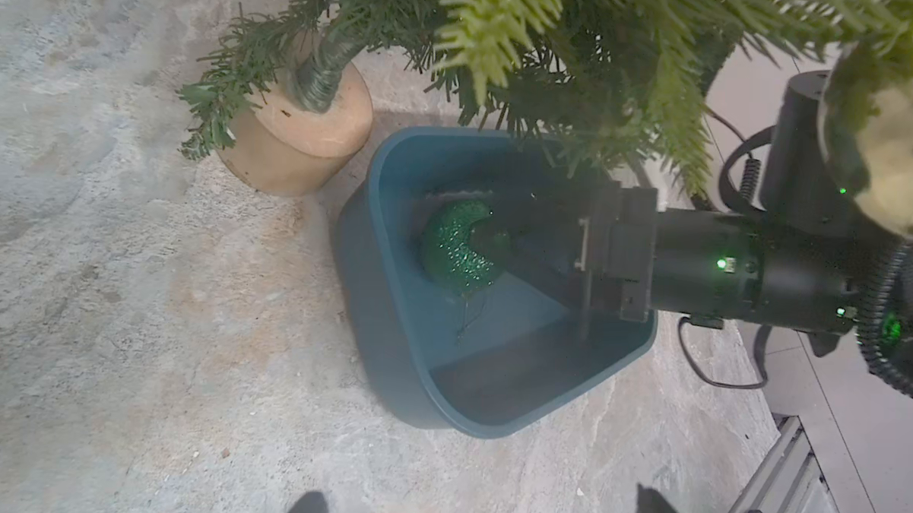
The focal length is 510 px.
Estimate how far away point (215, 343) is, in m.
0.24
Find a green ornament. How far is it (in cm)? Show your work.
Position in the image: (458, 267)
Edge pixels: (449, 203), (467, 295)
Size in pixels = √((467 − 449)² + (295 − 203)²) = 94 px
Physical size ≈ 5.7 cm
Distance = focal length × physical size ÷ size in pixels = 510 × 5.7 ÷ 94 = 30.9 cm
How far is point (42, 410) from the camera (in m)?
0.19
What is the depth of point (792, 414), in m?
0.65
